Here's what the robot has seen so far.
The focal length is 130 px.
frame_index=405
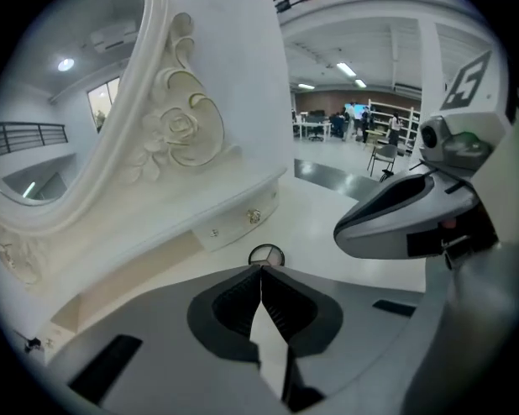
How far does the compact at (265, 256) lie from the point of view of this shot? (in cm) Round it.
roughly 18 cm
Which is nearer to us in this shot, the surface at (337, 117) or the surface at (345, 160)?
the surface at (345, 160)
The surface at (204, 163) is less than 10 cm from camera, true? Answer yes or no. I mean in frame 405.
no
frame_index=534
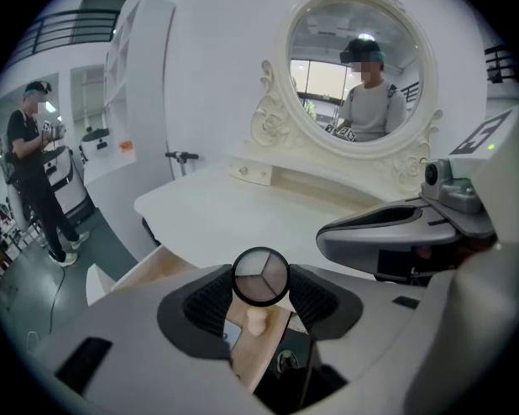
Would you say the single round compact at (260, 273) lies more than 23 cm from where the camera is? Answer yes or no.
no
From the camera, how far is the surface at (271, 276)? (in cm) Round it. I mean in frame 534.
roughly 10 cm
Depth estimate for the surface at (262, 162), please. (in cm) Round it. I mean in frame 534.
roughly 36 cm
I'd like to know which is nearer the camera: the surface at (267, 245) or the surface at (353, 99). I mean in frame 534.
the surface at (267, 245)
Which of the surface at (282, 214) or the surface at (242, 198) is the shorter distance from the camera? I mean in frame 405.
the surface at (242, 198)
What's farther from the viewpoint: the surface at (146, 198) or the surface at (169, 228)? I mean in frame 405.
the surface at (146, 198)
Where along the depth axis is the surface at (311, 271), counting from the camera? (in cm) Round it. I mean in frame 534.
roughly 8 cm
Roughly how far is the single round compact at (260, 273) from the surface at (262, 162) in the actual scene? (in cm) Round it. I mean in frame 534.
roughly 32 cm
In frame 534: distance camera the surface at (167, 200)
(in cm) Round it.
roughly 31 cm
